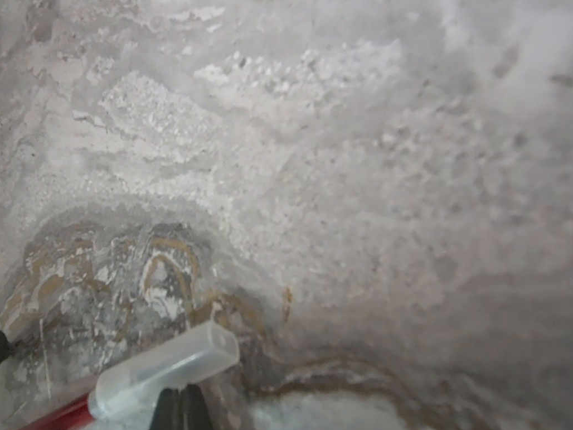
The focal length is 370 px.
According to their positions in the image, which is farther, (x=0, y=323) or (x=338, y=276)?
(x=0, y=323)

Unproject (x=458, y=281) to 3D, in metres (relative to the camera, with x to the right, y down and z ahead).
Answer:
(0.030, 0.011, 0.083)

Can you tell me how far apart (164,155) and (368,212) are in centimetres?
5.6

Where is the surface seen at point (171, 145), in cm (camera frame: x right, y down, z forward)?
(-3.3, -1.9, 10.2)

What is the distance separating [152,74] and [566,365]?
10.8 centimetres

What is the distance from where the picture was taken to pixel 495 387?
81 millimetres

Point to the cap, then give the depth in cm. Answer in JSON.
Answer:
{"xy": [166, 366], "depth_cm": 9.6}

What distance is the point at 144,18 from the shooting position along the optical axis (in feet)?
0.344

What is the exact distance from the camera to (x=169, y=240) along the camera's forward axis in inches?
4.03

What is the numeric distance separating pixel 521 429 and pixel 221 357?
0.057 meters

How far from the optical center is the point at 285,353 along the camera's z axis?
0.304 feet

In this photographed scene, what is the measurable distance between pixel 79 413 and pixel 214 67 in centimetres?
10.7

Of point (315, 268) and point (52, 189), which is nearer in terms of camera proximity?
point (315, 268)

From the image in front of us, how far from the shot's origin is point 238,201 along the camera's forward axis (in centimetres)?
9.6

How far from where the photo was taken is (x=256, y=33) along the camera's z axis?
0.308 ft

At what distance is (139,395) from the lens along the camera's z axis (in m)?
0.099

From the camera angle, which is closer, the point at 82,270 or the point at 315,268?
the point at 315,268

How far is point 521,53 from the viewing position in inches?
3.13
